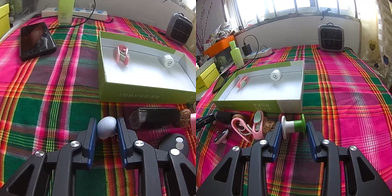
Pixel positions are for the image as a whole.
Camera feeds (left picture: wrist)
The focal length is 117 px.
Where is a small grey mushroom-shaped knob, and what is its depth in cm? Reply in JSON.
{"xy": [107, 127], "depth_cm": 11.1}
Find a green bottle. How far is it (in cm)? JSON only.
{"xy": [67, 3], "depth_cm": 24.4}
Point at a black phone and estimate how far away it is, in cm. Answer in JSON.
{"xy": [36, 40], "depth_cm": 20.1}
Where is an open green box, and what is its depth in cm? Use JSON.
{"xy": [152, 93], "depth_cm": 14.5}
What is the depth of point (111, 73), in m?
0.189
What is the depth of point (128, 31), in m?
0.354
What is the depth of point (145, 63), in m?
0.235
